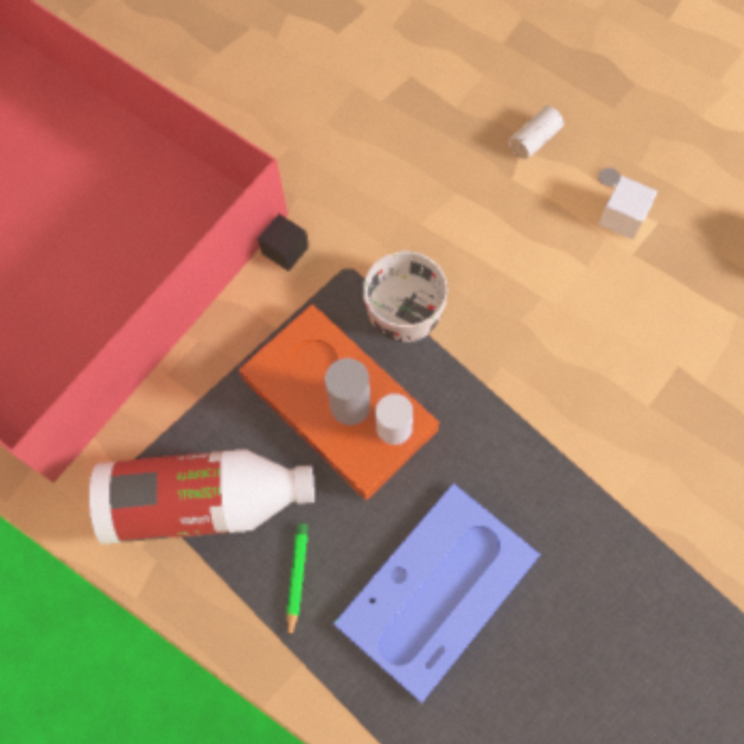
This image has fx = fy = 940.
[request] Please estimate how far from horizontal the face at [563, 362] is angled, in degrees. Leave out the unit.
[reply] 0
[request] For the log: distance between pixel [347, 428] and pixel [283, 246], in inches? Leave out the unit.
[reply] 7.0
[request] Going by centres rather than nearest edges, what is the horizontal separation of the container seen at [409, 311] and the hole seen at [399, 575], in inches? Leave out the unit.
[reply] 9.6
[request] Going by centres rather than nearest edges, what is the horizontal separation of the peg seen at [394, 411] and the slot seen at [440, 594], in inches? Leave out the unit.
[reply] 5.6
